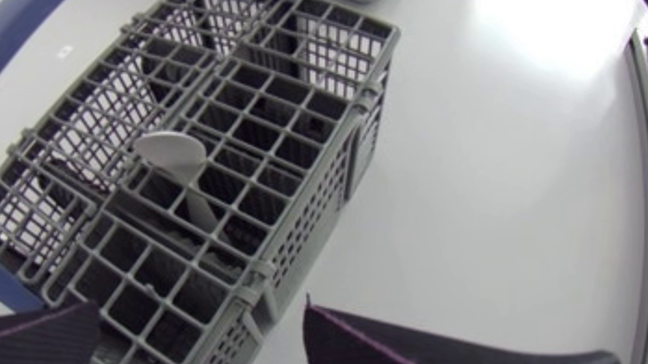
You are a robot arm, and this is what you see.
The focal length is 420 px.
Q1. Depth of the point at x=216, y=171 from the viewer?
a: 6.8 in b: 3.9 in
A1. a

Q2. Give me the depth of the point at x=414, y=350.
a: 8.2 in b: 2.5 in c: 4.5 in
A2. b

Q3. Which has the lower depth value, the cutlery basket near x=279, y=88 or the point at x=78, y=279?
a: the point at x=78, y=279 b: the cutlery basket near x=279, y=88
A3. a

Q4. What's farther from the viewpoint: the point at x=520, y=173 or the point at x=145, y=67?
a: the point at x=520, y=173 b: the point at x=145, y=67
A4. a

Q5. Can you estimate how far the point at x=78, y=279 is from the point at x=429, y=182?
a: 6.8 in b: 9.7 in
A5. b

Q6. Estimate how far from the lens the point at x=143, y=2 is.
a: 17.0 in b: 8.3 in
A6. a

Q7. Quick sanity check: the point at x=429, y=182 more than 16 in out from the camera?
a: No b: Yes
A7. a

